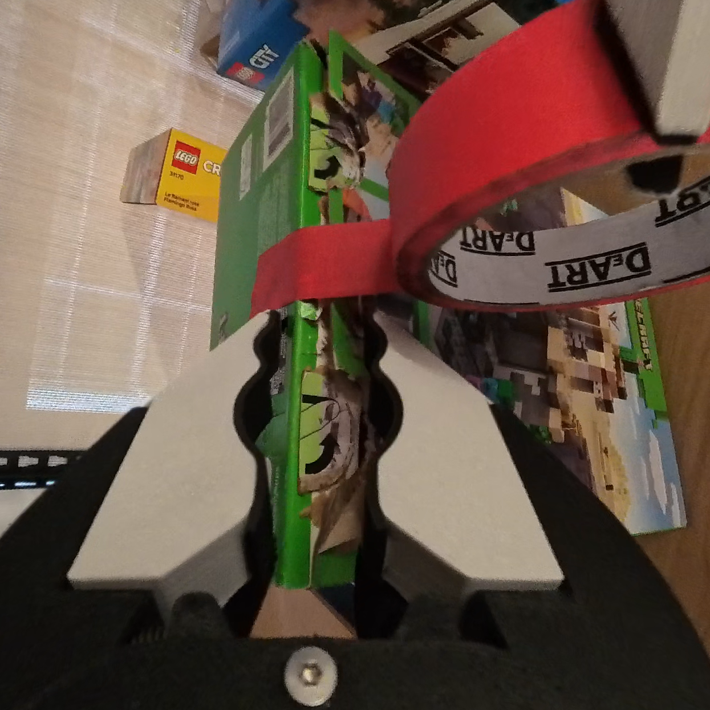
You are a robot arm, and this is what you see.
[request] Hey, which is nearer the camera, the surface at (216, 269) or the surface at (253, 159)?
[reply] the surface at (253, 159)
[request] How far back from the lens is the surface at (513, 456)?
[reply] 8.4 centimetres
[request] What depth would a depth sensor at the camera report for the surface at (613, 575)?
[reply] 6.6 centimetres
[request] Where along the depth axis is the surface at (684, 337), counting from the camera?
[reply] 29.7 centimetres
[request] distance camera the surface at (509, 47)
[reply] 7.8 centimetres
